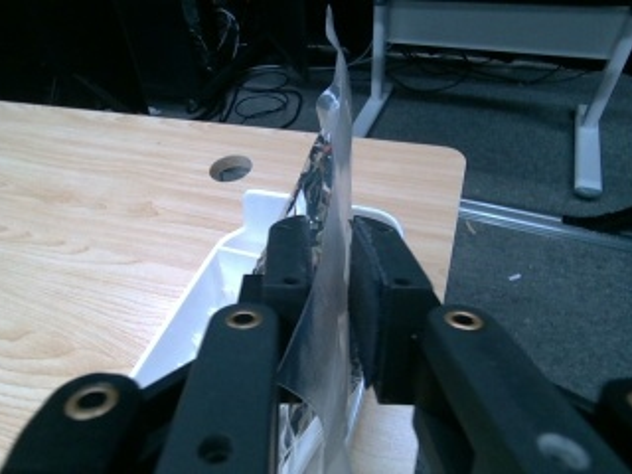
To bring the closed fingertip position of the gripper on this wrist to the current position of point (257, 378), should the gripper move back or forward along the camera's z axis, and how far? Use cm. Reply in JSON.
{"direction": "back", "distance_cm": 5.4}

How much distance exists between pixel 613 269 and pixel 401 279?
1.282 meters

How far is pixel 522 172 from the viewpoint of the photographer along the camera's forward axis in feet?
4.590

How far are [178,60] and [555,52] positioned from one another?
1337mm

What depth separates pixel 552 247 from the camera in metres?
1.186

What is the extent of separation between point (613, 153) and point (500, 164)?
364mm

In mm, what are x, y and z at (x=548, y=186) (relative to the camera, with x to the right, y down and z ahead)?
(706, -154, 1348)

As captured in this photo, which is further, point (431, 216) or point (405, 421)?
point (431, 216)

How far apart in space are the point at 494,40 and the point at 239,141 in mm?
1277

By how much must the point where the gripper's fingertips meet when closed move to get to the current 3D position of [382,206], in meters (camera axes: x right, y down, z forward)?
(0.062, -0.039, 0.315)

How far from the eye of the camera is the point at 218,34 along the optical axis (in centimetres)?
184.2

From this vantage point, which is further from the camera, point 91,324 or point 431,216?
point 431,216

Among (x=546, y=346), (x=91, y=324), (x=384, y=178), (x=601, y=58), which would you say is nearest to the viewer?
(x=91, y=324)

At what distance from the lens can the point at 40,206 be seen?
0.470 metres

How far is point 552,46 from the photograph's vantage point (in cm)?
141.0

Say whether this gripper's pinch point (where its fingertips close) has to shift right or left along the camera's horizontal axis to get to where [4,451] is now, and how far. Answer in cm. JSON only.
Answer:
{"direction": "left", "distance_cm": 22.0}

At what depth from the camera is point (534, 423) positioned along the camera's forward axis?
5.2 cm

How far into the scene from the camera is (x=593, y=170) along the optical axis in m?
1.328

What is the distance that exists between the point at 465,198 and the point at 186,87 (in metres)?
1.179

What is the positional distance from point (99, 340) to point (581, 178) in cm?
138.3

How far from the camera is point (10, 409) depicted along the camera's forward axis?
30.5cm

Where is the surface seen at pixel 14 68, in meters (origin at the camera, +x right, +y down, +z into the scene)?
(-0.992, -0.557, 1.345)

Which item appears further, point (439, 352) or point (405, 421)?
point (405, 421)

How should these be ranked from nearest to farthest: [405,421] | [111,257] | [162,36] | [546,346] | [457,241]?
[405,421], [111,257], [546,346], [457,241], [162,36]

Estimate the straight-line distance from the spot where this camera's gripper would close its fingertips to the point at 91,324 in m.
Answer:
0.316

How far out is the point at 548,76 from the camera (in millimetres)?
1790

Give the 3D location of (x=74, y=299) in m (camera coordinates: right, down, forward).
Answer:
(-0.219, 0.056, 0.374)
